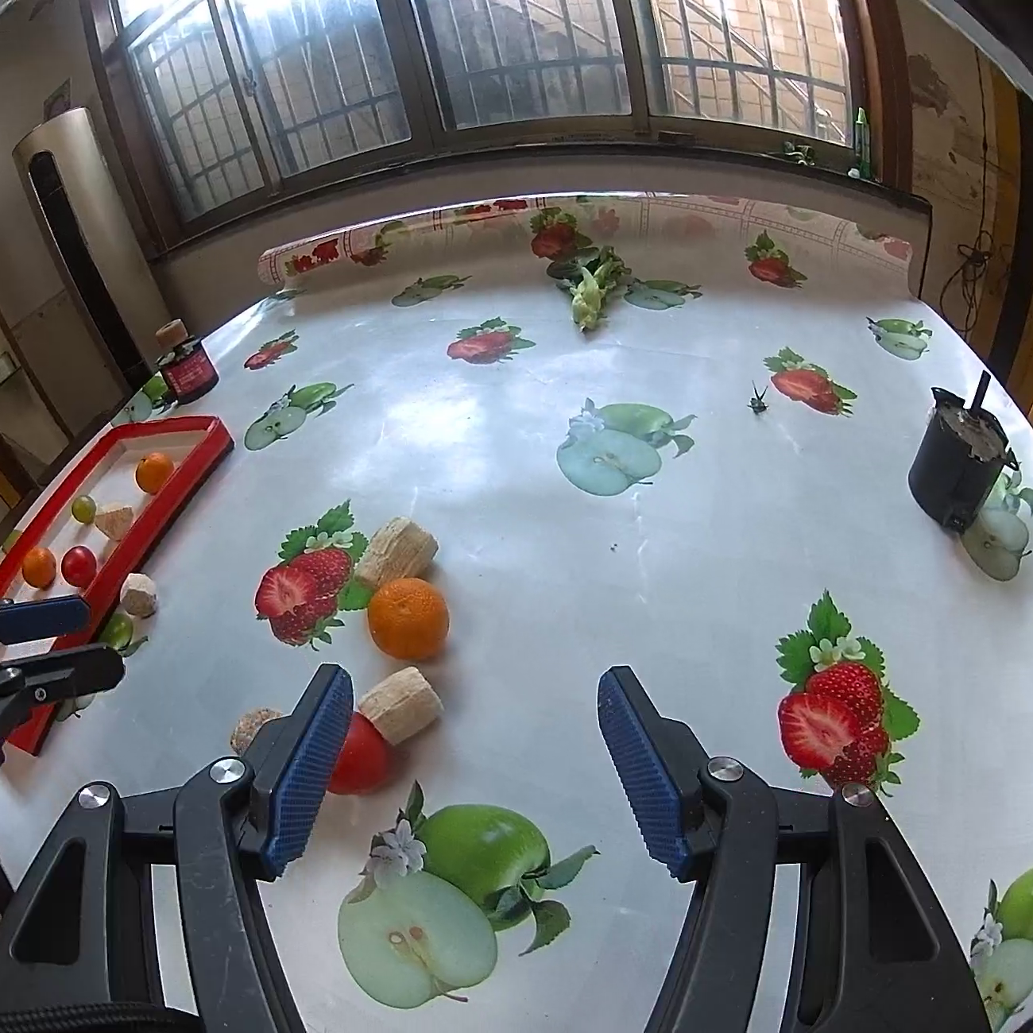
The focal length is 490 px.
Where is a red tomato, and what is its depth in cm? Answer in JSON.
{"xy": [360, 769], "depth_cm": 15.9}
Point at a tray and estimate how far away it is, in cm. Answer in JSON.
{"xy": [99, 475], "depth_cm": 39.9}
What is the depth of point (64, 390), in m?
1.473
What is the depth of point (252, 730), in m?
0.170
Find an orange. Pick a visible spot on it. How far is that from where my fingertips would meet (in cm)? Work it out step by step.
Where the fingertips would meet: pixel (476, 682), depth ~ 12.9 cm
Orange: pixel (408, 618), depth ~ 19.2 cm
Forward = object depth - fingertip depth = 19.2 - 12.9 = 6.3 cm
Right of the fingertips ~ -2.6 cm
Down from the fingertips ~ -0.8 cm
Distance = sqrt(forward**2 + right**2 + down**2) = sqrt(6.3**2 + (-2.6)**2 + (-0.8)**2) = 6.9 cm
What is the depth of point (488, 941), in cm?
12.8
